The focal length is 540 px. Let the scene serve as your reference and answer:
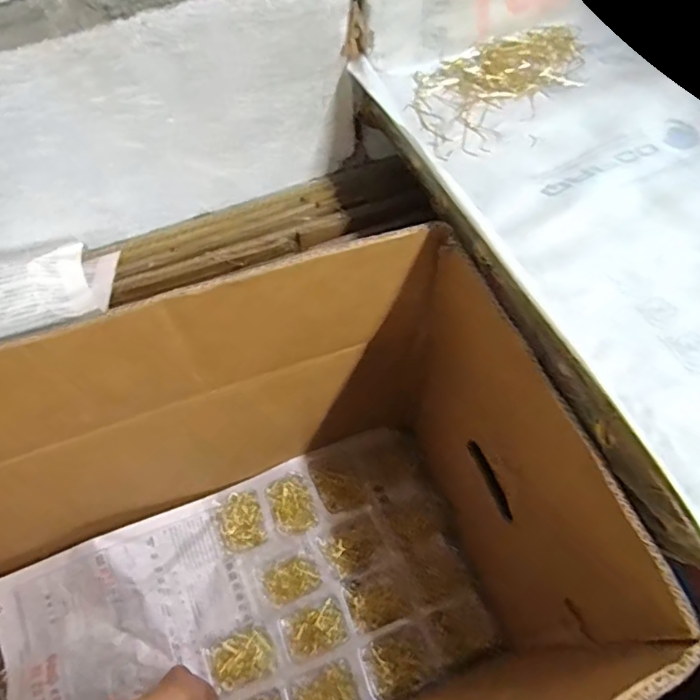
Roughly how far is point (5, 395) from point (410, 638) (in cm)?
50.4

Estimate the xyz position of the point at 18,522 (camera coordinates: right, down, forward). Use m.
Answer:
(-0.358, 0.186, 0.582)

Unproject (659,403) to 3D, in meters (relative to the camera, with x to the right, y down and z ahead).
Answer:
(0.183, 0.032, 0.318)

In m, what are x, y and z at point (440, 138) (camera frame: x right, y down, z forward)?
(0.074, -0.174, 0.444)

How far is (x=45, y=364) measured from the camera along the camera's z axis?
398 mm

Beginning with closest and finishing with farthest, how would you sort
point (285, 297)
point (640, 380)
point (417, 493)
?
point (640, 380)
point (285, 297)
point (417, 493)

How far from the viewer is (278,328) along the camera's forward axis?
18.78 inches

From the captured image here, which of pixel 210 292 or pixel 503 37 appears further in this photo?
pixel 503 37

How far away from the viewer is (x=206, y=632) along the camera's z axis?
0.659 metres

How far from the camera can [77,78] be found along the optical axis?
0.391m

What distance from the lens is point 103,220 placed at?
495 millimetres

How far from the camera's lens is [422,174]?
1.431ft

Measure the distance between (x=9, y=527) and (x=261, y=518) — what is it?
284mm

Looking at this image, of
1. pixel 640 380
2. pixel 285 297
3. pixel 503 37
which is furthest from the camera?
pixel 503 37

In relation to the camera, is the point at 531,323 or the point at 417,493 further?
the point at 417,493

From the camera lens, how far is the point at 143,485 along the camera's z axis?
62.4 centimetres

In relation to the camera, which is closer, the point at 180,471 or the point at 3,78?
the point at 3,78

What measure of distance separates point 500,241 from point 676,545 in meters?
0.219

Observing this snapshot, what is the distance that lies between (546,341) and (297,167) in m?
0.307

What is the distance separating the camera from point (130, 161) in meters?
0.461

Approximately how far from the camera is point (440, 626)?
2.115 ft

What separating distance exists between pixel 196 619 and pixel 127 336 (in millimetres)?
427

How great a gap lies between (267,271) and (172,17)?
0.189 metres
